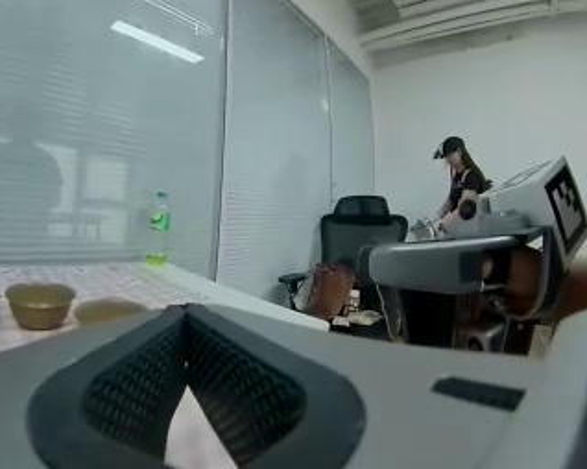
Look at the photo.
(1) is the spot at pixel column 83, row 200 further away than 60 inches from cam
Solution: No.
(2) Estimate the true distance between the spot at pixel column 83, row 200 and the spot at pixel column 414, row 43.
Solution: 347.6 centimetres.
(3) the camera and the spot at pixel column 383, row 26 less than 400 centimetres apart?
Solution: Yes.
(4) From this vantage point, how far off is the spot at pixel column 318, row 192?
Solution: 186.9 centimetres.
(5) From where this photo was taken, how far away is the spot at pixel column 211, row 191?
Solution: 109.4 centimetres.
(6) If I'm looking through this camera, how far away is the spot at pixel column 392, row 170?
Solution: 287.9 centimetres.
